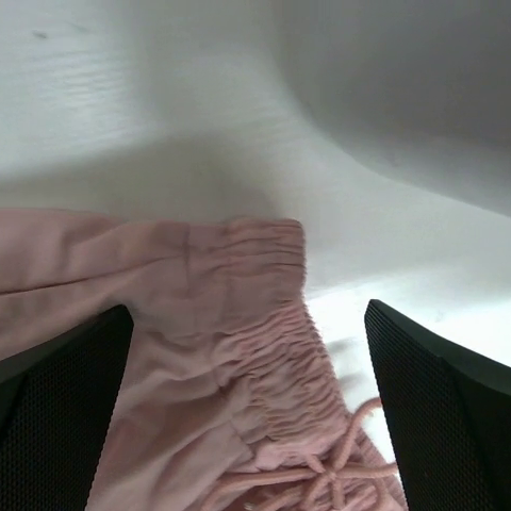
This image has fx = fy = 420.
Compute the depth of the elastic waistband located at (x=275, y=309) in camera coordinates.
16.9cm.

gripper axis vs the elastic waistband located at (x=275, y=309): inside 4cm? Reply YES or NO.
YES.

